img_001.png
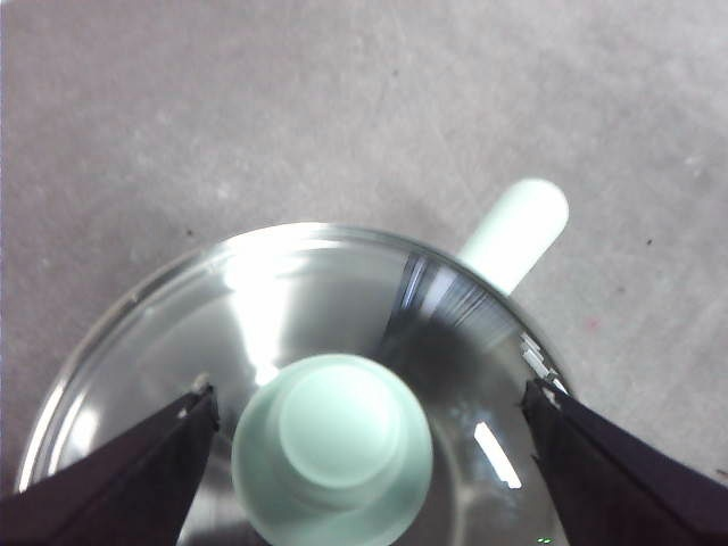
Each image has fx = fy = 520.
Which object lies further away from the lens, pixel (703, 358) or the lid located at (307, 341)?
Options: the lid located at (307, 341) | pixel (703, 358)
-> pixel (703, 358)
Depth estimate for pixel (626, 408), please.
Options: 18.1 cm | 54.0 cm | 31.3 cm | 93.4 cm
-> 31.3 cm
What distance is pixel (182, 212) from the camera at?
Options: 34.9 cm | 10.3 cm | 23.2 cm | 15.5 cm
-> 34.9 cm
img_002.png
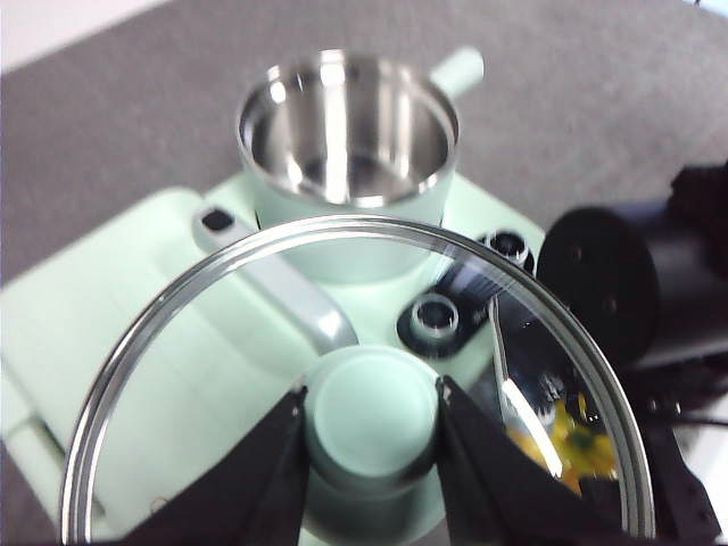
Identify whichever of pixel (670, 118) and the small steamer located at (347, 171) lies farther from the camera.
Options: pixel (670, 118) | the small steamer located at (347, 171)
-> pixel (670, 118)
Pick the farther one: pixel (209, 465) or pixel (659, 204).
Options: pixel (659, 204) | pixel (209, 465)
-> pixel (209, 465)
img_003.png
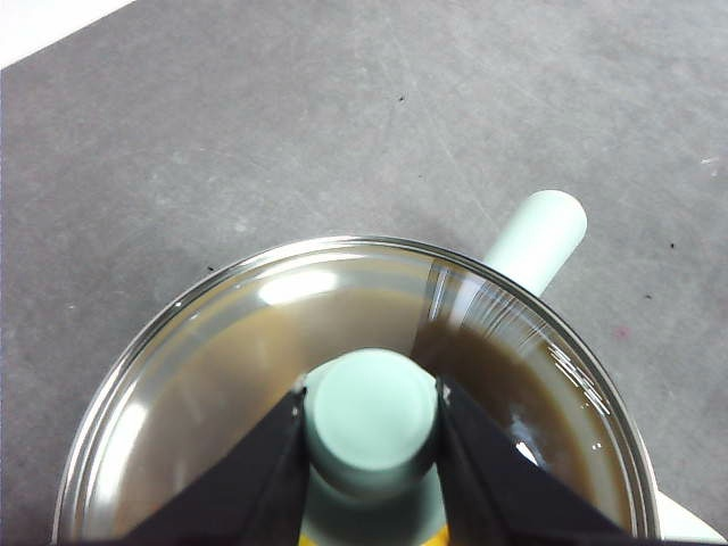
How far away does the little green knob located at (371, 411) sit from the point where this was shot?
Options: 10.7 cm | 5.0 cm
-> 10.7 cm
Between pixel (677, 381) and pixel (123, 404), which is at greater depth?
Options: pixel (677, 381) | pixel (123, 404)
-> pixel (677, 381)
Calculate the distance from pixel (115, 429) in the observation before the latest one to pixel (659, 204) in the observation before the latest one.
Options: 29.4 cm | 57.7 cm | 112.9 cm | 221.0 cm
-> 29.4 cm
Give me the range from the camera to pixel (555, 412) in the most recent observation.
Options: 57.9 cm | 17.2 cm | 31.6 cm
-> 17.2 cm
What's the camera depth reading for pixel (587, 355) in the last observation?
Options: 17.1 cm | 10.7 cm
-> 17.1 cm
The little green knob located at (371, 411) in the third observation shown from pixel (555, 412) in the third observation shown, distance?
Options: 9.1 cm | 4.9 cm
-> 9.1 cm
